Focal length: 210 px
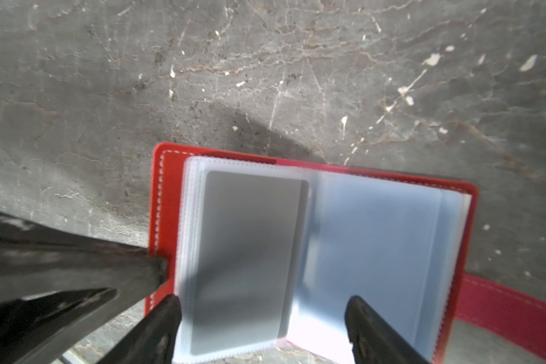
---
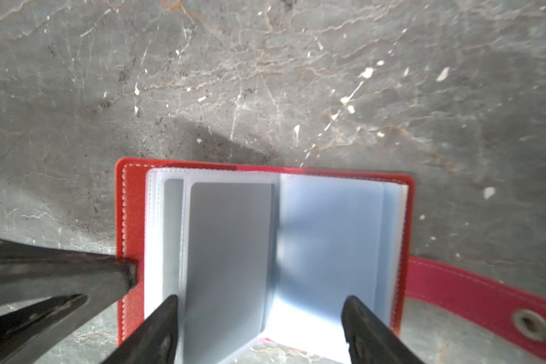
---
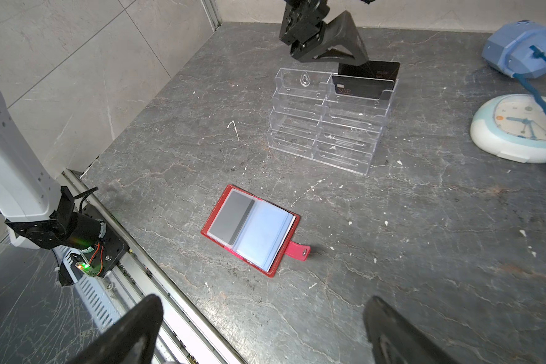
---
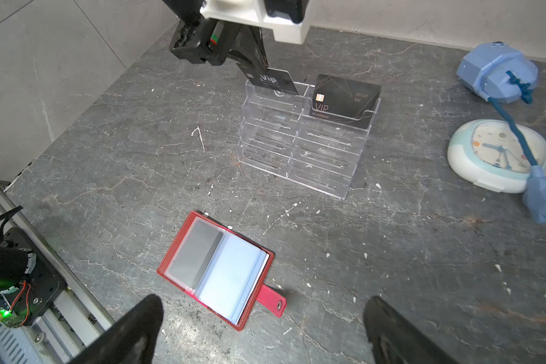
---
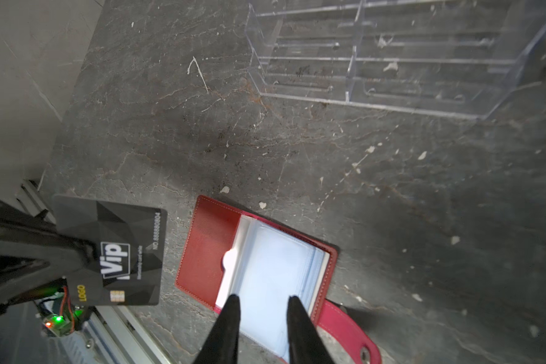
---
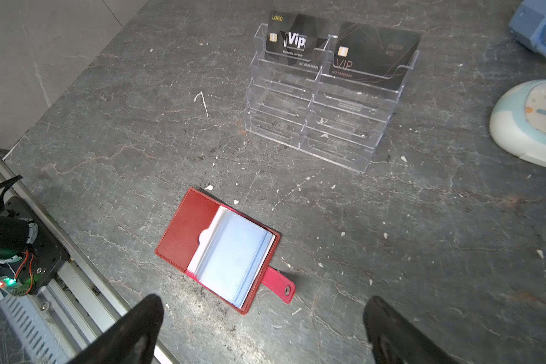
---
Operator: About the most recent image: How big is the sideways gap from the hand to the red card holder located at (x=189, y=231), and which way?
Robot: Should be 107 mm left.
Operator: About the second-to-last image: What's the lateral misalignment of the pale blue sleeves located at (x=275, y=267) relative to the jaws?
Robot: It comes to 12 mm right.
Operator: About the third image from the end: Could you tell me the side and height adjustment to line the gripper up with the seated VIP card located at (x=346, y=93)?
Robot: Move 117 mm right and 65 mm up.
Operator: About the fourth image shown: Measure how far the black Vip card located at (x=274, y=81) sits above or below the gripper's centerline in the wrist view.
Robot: That's 78 mm up, gripper frame.
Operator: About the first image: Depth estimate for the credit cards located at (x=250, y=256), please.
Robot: Looks like 104 mm.
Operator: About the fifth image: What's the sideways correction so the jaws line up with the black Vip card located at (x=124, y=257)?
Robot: Something like 86 mm left.
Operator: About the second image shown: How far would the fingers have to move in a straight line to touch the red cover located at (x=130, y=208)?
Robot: Approximately 72 mm.
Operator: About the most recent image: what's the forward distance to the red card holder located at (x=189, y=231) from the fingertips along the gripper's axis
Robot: The red card holder located at (x=189, y=231): 184 mm.
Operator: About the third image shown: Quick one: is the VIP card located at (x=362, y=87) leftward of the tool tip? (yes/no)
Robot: No
